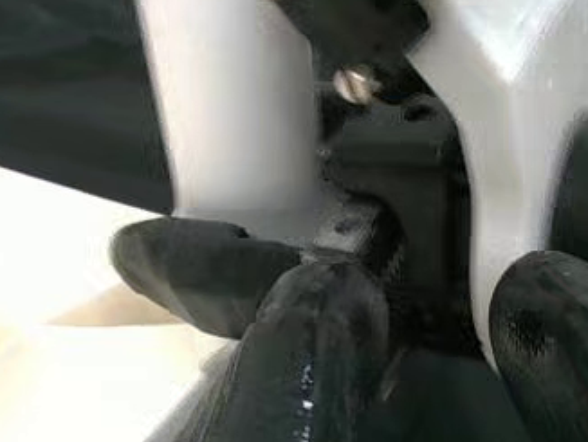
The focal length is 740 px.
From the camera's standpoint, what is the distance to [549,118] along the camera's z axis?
0.374 feet

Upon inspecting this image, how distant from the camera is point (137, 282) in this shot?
17.3cm

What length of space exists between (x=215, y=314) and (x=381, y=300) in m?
0.062

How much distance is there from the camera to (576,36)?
0.116 meters

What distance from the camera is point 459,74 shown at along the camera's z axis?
0.105 m

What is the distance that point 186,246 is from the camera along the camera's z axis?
15.9 cm

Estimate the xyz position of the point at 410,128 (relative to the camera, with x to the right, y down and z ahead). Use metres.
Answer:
(0.021, -0.016, 0.130)

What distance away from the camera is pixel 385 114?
137mm

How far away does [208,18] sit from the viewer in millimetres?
149

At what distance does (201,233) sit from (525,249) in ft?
0.233

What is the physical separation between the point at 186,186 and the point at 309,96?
36 millimetres

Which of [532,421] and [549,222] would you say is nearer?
[532,421]

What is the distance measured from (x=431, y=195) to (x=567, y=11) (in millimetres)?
38

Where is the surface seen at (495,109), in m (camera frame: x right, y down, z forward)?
(0.029, -0.016, 0.106)

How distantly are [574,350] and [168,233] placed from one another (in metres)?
0.109

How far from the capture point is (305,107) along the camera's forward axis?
165 mm

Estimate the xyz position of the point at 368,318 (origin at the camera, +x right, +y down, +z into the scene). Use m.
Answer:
(0.009, 0.012, 0.091)

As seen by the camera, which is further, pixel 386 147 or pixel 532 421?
pixel 386 147

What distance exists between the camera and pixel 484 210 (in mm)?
117

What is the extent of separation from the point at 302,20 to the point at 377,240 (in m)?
0.044
